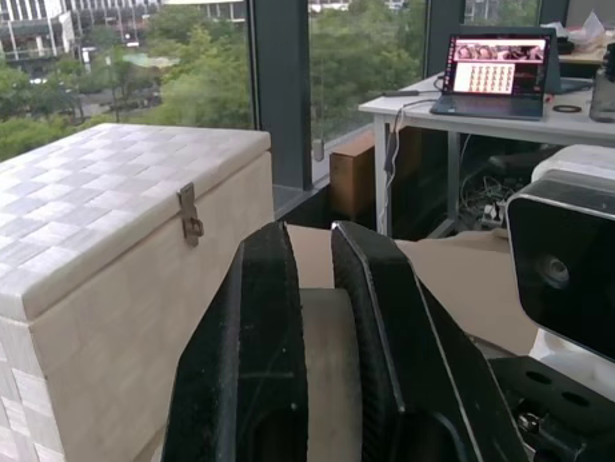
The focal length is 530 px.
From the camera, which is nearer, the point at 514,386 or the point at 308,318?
the point at 308,318

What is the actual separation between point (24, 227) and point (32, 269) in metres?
0.069

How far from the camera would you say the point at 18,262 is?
0.993 feet

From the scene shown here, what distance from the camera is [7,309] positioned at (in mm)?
285

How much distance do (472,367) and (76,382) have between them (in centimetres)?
31.3

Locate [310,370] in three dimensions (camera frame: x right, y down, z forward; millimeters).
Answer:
(0, 19, 74)

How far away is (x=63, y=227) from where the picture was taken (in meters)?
0.347

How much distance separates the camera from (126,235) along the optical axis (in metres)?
0.345

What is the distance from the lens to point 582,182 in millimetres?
123

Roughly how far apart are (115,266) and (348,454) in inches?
11.58

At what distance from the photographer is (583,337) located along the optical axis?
0.131 meters

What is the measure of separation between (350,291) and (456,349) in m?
0.021

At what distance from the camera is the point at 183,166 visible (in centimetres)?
44.7

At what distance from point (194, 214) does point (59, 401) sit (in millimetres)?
166

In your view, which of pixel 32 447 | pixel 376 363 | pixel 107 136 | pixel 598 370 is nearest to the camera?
pixel 376 363

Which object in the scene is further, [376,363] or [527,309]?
[527,309]

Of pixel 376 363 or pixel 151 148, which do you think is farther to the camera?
pixel 151 148

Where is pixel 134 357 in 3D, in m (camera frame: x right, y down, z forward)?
(-0.123, 0.090, 0.373)

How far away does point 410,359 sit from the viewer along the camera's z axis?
66 mm

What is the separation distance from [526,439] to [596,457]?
0.013m

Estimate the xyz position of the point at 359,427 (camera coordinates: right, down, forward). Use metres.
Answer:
(0.007, 0.027, 0.074)

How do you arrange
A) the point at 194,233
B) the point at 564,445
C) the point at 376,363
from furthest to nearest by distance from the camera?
the point at 194,233 > the point at 564,445 > the point at 376,363

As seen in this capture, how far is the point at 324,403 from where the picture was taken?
0.074m
